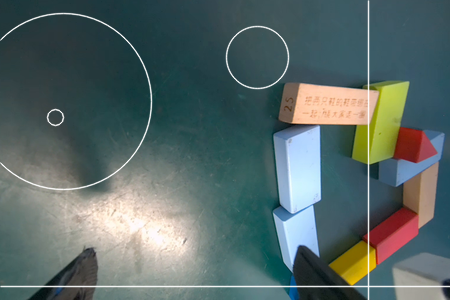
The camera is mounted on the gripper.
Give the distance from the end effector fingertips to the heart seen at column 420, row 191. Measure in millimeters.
243 mm
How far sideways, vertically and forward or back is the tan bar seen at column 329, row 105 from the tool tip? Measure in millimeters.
90 mm to the right, 41 mm up and 64 mm forward
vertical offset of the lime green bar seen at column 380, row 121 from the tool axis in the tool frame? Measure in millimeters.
24 mm up
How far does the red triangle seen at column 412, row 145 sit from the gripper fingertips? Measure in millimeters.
184 mm
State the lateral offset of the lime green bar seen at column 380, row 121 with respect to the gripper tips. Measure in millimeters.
142 mm to the right
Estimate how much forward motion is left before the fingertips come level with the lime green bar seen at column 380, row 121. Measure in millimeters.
76 mm
